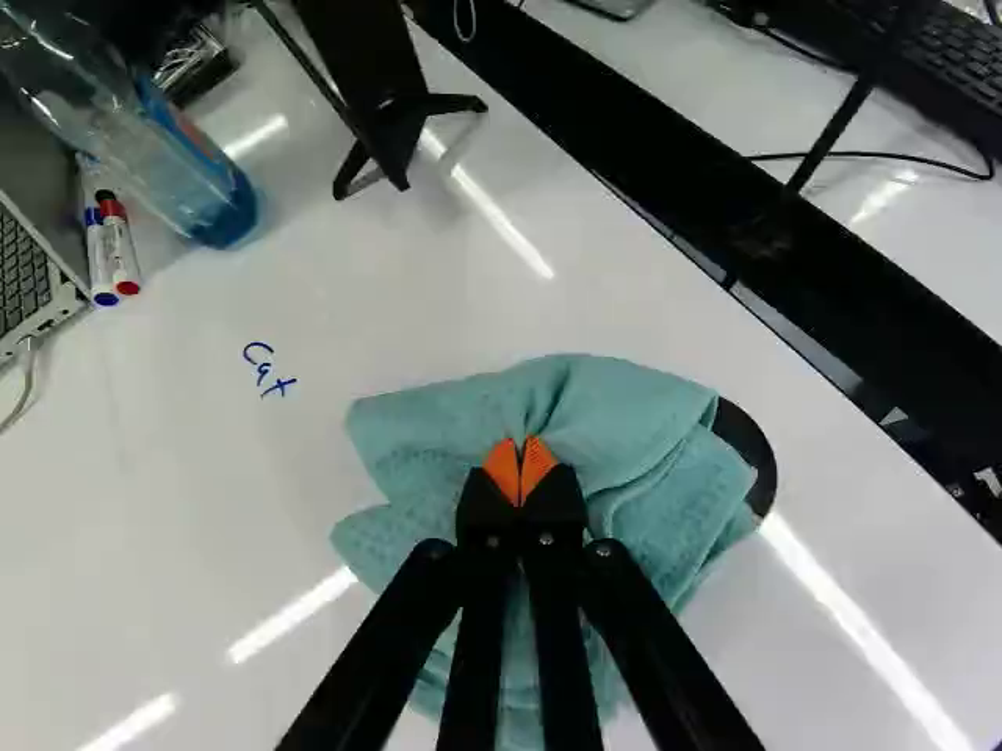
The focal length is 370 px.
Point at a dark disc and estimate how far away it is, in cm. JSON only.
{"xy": [755, 435], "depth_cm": 21.3}
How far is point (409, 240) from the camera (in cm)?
29.5
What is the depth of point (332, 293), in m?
0.288
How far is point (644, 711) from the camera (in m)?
0.098
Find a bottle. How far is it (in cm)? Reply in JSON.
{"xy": [213, 201], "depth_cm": 28.6}
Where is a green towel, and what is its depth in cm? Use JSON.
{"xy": [611, 416], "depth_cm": 19.1}
